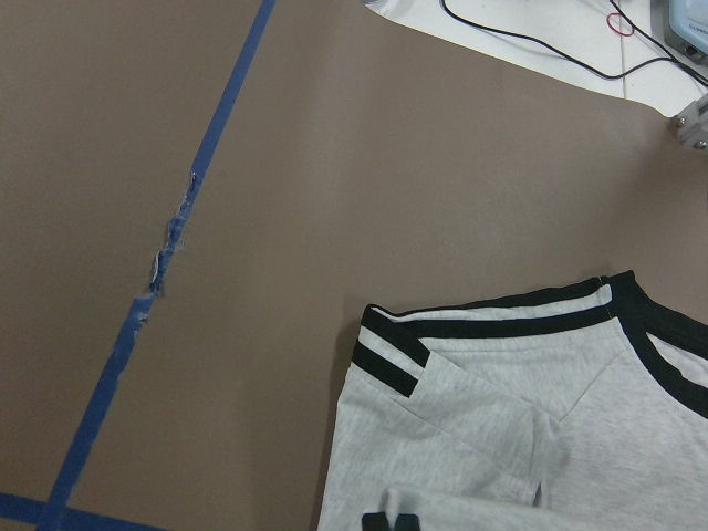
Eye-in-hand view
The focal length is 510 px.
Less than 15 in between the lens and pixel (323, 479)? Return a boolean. True
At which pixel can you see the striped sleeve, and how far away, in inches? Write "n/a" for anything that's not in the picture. (443, 332), 13 in
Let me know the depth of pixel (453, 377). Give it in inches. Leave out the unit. 12
